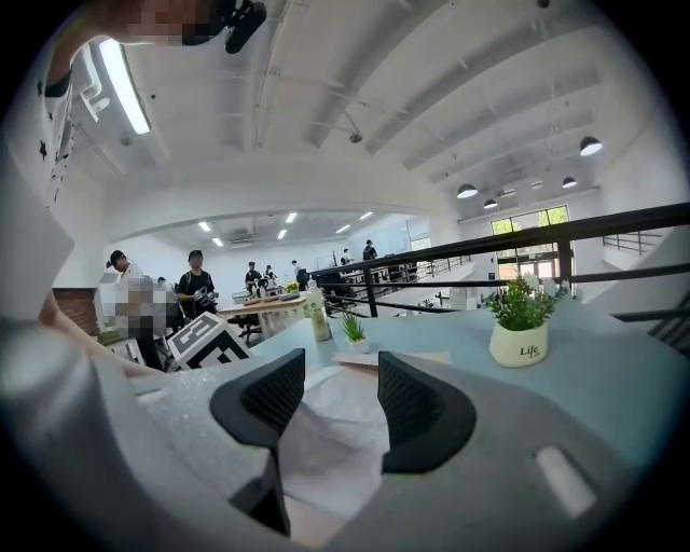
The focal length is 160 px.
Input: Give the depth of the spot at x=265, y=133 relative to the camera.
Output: 2045 mm
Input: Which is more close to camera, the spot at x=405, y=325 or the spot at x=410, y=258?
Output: the spot at x=405, y=325
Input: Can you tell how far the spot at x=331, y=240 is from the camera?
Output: 6287 mm
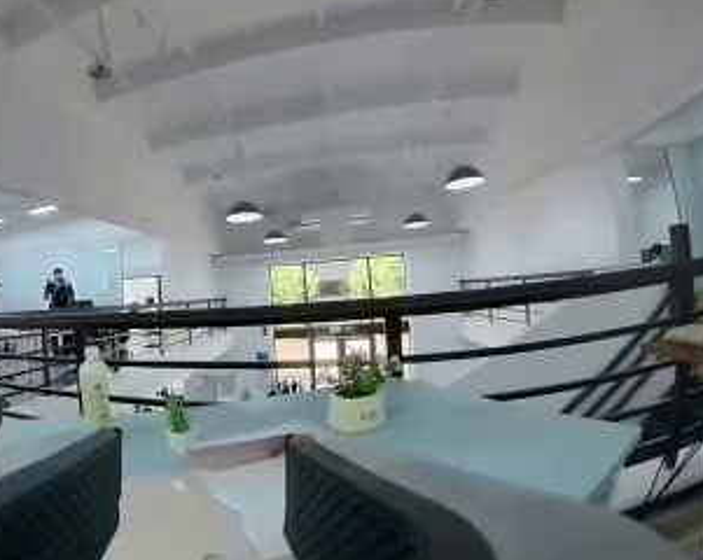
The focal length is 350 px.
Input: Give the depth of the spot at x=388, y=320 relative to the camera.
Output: 1422 mm
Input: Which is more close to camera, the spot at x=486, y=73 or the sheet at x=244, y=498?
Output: the sheet at x=244, y=498
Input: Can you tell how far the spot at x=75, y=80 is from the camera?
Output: 2817 mm
